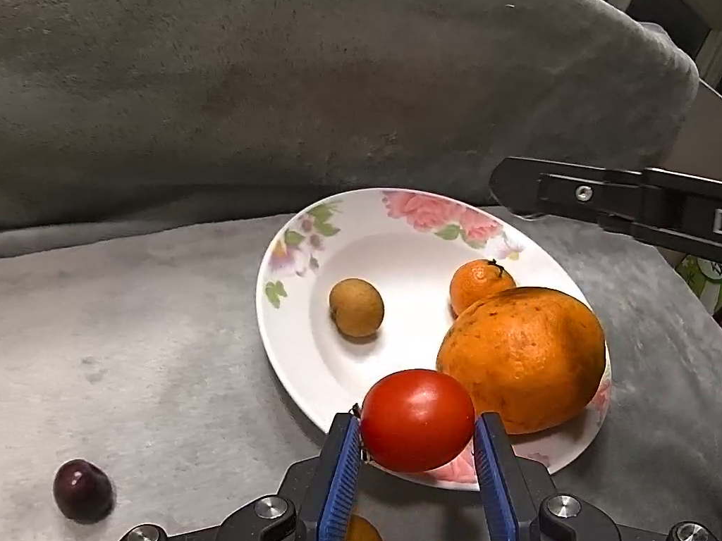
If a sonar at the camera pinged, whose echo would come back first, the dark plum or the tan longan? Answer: The dark plum.
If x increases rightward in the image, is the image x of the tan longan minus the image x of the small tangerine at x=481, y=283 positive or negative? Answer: Negative.
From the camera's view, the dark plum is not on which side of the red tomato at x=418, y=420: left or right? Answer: Right.
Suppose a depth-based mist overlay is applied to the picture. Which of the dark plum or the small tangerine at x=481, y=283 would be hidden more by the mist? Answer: The small tangerine.
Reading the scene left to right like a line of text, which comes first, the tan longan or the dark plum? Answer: The dark plum.
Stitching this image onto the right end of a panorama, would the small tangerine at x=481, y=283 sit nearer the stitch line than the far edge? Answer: No.
